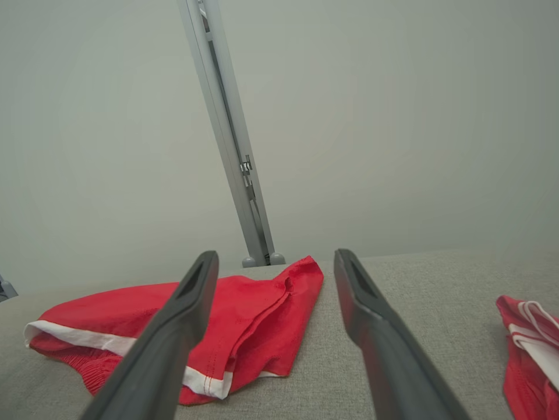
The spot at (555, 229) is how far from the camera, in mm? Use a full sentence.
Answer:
Relative to the camera, the spot at (555, 229) sits at a depth of 606 mm.
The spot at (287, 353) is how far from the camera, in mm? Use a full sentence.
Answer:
Relative to the camera, the spot at (287, 353) sits at a depth of 253 mm.
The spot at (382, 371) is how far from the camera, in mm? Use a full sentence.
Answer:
Relative to the camera, the spot at (382, 371) sits at a depth of 68 mm.
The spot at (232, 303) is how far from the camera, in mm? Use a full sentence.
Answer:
Relative to the camera, the spot at (232, 303) sits at a depth of 299 mm.
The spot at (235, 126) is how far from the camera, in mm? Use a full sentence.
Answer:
Relative to the camera, the spot at (235, 126) sits at a depth of 648 mm.
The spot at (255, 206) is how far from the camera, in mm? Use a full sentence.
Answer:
Relative to the camera, the spot at (255, 206) sits at a depth of 721 mm.
